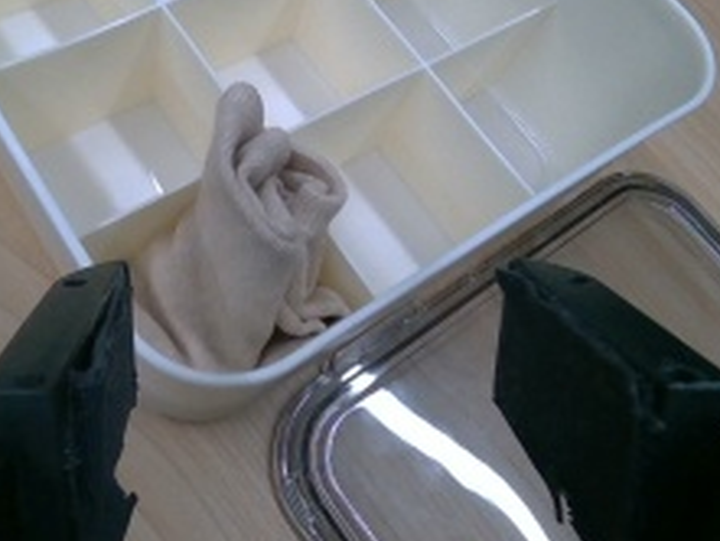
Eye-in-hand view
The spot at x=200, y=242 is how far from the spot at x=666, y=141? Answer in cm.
The distance is about 22.0 cm.
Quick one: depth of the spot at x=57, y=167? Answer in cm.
Looks like 22.9 cm.
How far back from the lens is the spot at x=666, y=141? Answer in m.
Maybe 0.318 m.
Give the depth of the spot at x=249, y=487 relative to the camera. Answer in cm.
About 21.2 cm from the camera.
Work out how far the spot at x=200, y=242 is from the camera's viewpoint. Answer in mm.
The camera is 186 mm from the spot at x=200, y=242.
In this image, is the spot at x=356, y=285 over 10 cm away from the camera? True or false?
True.
